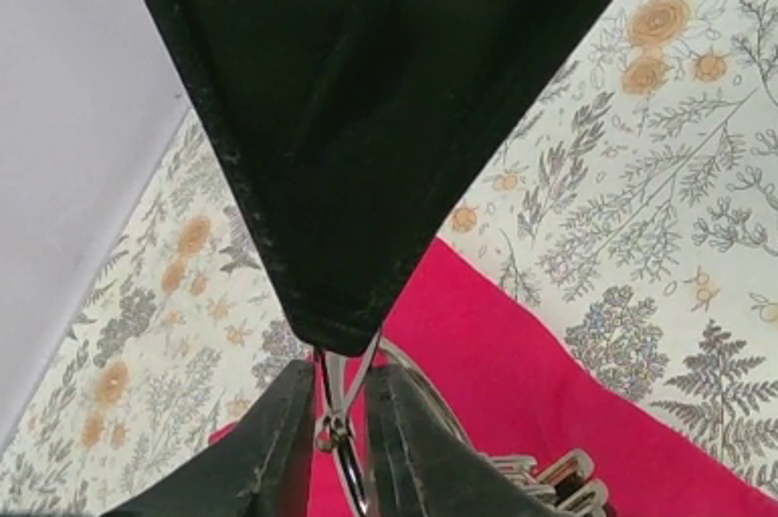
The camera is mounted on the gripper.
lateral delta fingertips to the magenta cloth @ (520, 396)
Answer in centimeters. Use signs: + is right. +9.4
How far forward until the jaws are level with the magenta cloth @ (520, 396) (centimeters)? 14.1
